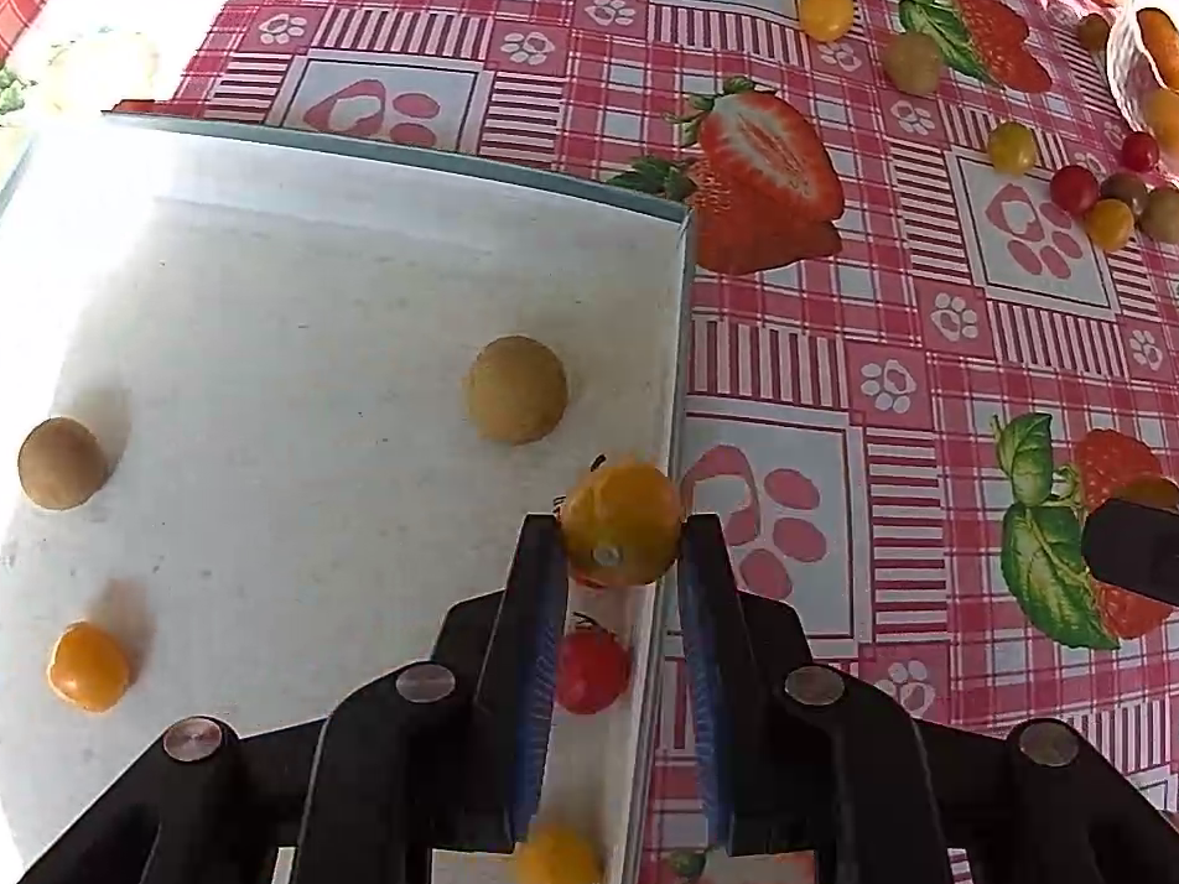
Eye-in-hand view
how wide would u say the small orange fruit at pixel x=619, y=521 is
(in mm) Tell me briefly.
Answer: 18 mm, roughly.
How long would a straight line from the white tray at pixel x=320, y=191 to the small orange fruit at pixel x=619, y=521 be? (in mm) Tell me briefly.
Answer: approx 151 mm
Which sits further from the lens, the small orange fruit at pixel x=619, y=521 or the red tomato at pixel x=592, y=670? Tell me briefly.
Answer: It's the red tomato.
